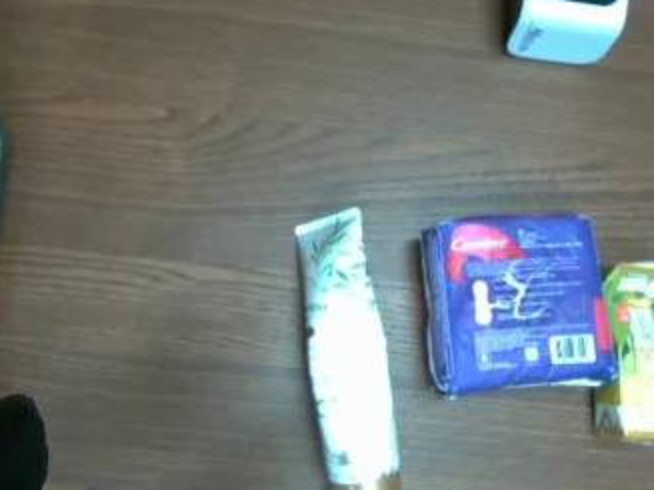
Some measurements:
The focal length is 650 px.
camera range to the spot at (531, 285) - 45.9 cm
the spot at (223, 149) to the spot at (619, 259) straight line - 34.0 cm
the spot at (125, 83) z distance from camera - 52.4 cm
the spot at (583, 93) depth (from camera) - 55.8 cm
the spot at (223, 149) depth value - 52.1 cm
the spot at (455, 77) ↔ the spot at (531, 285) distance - 20.0 cm
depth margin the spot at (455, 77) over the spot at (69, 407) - 7.2 cm
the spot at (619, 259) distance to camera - 53.2 cm
